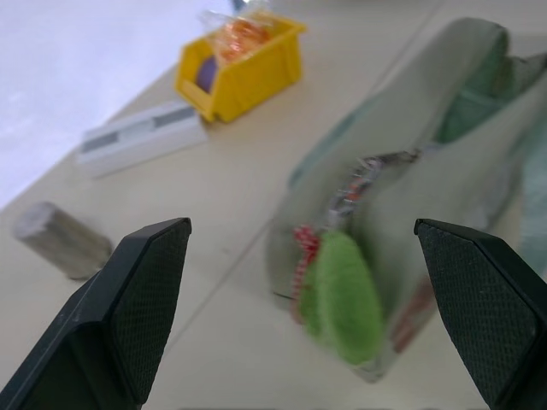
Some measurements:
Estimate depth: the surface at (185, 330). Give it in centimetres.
The depth is 30.7 cm.
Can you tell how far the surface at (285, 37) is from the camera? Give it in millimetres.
The surface at (285, 37) sits about 443 mm away.
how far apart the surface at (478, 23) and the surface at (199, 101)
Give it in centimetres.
Just about 33.0 cm.
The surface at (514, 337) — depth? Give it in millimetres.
That's 61 mm.
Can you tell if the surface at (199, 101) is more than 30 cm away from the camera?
Yes
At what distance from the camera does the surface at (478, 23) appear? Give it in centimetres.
Looks like 23.1 cm.
